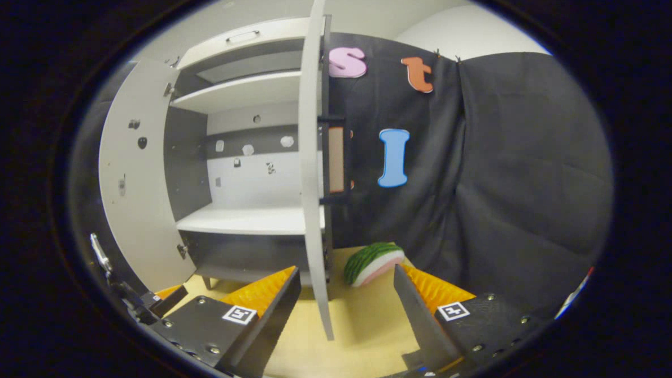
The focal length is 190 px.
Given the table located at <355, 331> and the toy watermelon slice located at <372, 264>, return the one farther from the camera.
It's the toy watermelon slice.
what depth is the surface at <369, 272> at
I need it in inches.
23.7 inches, roughly.
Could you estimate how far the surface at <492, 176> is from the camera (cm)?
About 58.8 centimeters from the camera.
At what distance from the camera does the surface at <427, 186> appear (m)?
I'd say 0.776 meters.
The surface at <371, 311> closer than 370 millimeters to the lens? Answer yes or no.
no
